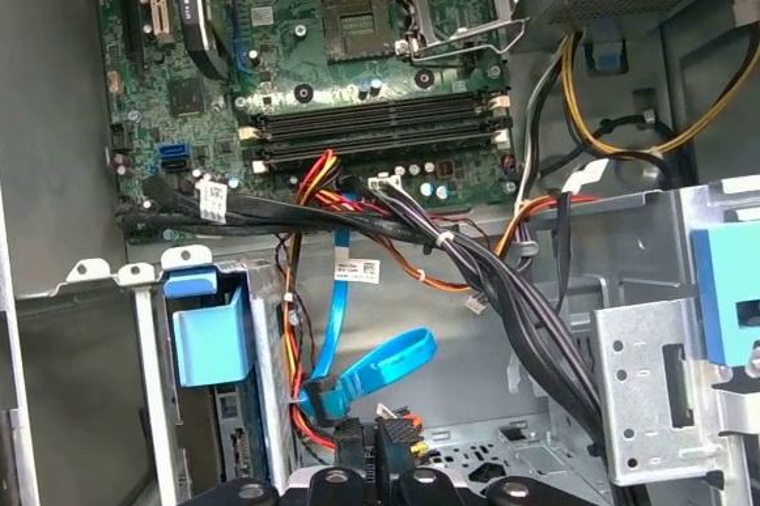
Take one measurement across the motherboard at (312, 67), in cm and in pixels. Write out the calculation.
True size: about 24.6 cm
Edges: (106, 67), (505, 67)
Size in pixels = 505 - 106 = 399 px
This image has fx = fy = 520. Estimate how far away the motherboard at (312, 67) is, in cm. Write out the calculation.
Depth = focal length * true size / size in pixels = 520 * 24.6 / 399 = 32.1 cm
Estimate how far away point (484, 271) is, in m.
0.25
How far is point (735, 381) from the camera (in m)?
0.17
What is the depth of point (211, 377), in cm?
17.8
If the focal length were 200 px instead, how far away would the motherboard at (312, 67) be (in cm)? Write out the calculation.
Depth = focal length * true size / size in pixels = 200 * 24.6 / 399 = 12.3 cm
